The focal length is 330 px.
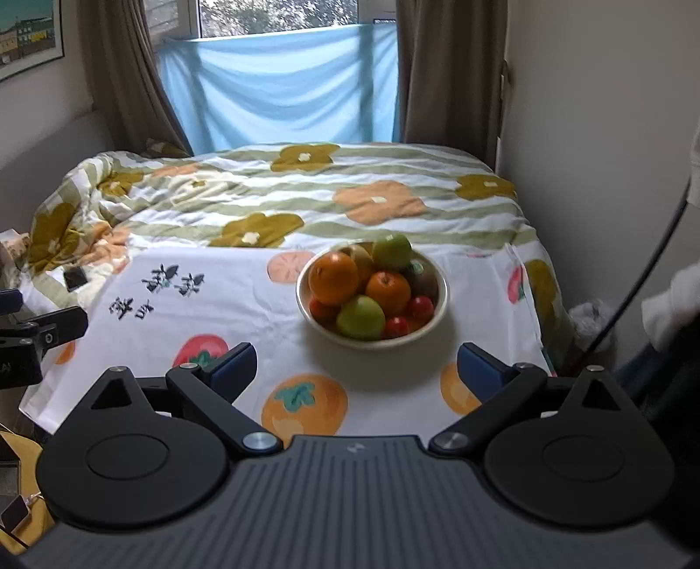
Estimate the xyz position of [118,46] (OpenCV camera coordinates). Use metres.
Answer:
(-1.296, -1.232, 1.105)

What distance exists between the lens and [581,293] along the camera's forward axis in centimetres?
86.0

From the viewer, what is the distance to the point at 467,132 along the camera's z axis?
147.4cm

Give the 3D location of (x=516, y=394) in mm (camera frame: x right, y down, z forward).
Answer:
(42, 32, 73)

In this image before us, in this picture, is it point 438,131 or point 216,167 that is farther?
point 438,131

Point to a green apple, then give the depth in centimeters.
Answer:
(361, 318), 37.2 centimeters

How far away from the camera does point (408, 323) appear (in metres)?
0.399

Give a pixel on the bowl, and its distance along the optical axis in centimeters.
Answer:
(440, 298), 42.3 centimeters

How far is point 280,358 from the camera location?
386mm

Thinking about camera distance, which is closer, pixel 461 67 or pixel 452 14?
pixel 452 14

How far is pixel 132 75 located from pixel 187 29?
395 mm

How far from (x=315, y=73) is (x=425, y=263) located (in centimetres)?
146.3

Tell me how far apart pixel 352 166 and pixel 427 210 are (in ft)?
1.277

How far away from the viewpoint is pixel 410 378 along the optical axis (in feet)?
1.183

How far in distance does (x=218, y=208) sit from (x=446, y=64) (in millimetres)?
1176

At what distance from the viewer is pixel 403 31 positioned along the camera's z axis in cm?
121.4

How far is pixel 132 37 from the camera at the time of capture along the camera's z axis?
3.553 feet

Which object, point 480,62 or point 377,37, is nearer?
point 480,62

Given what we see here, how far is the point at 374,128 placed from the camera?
1666 millimetres

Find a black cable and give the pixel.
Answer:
(638, 284)
